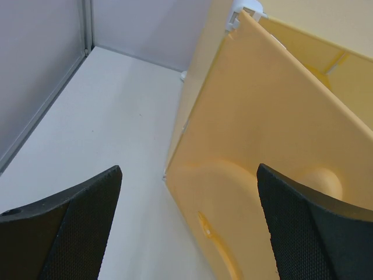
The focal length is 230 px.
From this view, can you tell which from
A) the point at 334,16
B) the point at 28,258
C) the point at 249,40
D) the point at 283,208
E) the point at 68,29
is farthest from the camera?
the point at 68,29

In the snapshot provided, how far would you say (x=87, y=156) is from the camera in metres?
0.467

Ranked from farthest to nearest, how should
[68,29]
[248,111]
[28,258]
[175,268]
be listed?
[68,29] → [175,268] → [248,111] → [28,258]

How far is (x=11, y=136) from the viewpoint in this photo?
0.459 metres

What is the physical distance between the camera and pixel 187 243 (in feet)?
1.377

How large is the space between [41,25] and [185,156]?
404mm

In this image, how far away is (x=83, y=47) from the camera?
670 millimetres

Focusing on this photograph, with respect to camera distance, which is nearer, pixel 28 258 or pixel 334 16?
pixel 28 258

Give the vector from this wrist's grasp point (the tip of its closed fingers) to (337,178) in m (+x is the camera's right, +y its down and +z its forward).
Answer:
(0.110, 0.009, 0.017)

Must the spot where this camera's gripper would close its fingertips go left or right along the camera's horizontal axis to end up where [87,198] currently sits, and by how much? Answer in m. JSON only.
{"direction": "left", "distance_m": 0.043}

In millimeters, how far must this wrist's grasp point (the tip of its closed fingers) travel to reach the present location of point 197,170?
186

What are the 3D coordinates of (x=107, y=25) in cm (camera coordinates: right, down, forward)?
(-23.3, -32.7, 63.9)

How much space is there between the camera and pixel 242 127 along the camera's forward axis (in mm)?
239

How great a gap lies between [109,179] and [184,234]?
34.0cm

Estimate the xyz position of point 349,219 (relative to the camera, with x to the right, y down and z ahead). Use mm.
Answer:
(45, 22, 63)

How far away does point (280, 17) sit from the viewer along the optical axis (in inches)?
8.24

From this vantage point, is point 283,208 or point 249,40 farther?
point 249,40

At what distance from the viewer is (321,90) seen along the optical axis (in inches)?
6.36

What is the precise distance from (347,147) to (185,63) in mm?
622

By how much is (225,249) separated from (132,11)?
609 millimetres

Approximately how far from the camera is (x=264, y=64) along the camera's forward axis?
0.637 ft

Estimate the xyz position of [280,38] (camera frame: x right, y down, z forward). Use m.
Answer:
(0.089, -0.101, 0.223)

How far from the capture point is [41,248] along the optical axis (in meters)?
0.069

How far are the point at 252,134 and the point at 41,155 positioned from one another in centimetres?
41.3

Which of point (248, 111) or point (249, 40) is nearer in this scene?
point (249, 40)

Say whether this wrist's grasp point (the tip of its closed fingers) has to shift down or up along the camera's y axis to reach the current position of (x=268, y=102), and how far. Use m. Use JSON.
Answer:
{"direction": "up", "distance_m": 0.053}

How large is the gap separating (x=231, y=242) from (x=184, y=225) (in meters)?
0.160
